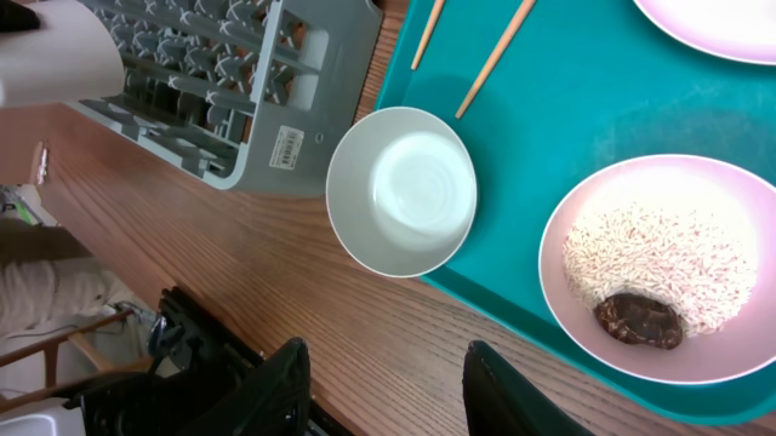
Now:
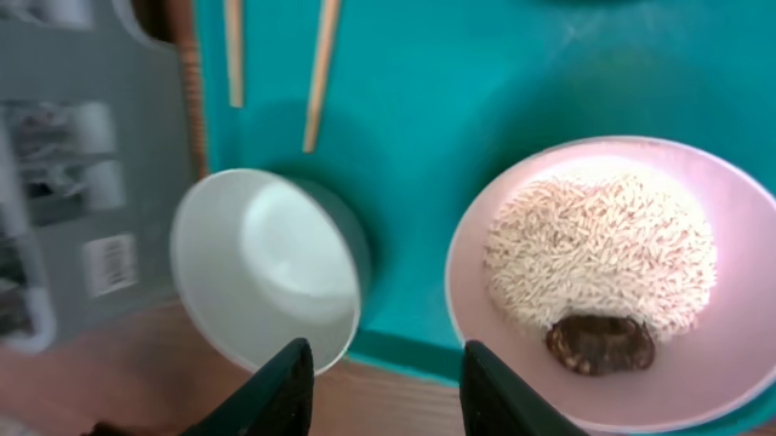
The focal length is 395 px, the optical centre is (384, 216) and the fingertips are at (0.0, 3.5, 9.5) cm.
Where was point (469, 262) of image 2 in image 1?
[560, 229]
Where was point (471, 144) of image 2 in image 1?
[588, 148]
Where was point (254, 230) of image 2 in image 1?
[389, 164]
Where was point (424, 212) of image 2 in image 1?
[531, 190]
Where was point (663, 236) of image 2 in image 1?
[717, 255]
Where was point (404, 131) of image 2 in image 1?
[539, 124]
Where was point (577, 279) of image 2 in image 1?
[639, 265]
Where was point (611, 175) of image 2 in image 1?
[691, 198]
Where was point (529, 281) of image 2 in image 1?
[599, 258]
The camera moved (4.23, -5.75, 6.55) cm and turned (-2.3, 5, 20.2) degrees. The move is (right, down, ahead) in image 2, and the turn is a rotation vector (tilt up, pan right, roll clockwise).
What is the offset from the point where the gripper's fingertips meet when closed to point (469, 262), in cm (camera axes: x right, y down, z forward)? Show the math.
Same point in image 1: (560, 229)
Lens distortion: small
Corrected for the turn = (560, 229) rotated by (2.3, -5, -20.2) degrees = (512, 160)
Disparity in y = 160 - 262 = -102 px
Pixels from centre = 160 - 216 = -56 px
Depth = (focal length · move down - pixels from centre · move ahead) / disparity = (395 · (-5.75) - (-56) · 6.55) / (-102) = (-2271.25 - (-366.8)) / (-102) = -1904.45 / (-102) = 18.7 cm
Right of the camera = (x - centre x) · depth / focal length = (469 - 384) · 18.7 / 395 = 4.0 cm
Down from the camera = (y - centre y) · depth / focal length = (262 - 216) · 18.7 / 395 = 2.2 cm
From the fingertips = (right, down, depth) - fingertips = (4.0, 2.2, 18.7) - (0.0, 3.5, 9.5) = (4.0, -1.3, 9.2) cm
Between the fingers? no
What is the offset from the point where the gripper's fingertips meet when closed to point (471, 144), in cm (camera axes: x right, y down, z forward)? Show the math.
Same point in image 1: (588, 148)
Lens distortion: small
Corrected for the turn = (588, 148) rotated by (2.3, -5, -20.2) degrees = (512, 76)
Disparity in y = 76 - 144 = -68 px
Pixels from centre = 76 - 216 = -140 px
Depth = (focal length · move down - pixels from centre · move ahead) / disparity = (395 · (-5.75) - (-140) · 6.55) / (-68) = (-2271.25 - (-917)) / (-68) = -1354.25 / (-68) = 19.9 cm
Right of the camera = (x - centre x) · depth / focal length = (471 - 384) · 19.9 / 395 = 4.4 cm
Down from the camera = (y - centre y) · depth / focal length = (144 - 216) · 19.9 / 395 = -3.6 cm
From the fingertips = (right, down, depth) - fingertips = (4.4, -3.6, 19.9) - (0.0, 3.5, 9.5) = (4.4, -7.1, 10.4) cm
Between the fingers? no
